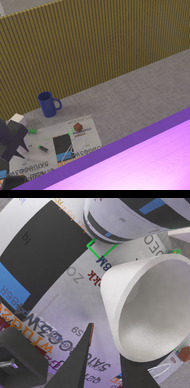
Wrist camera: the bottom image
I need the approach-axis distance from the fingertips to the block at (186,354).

About 3.6 centimeters.

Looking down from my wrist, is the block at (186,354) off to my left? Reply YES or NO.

NO

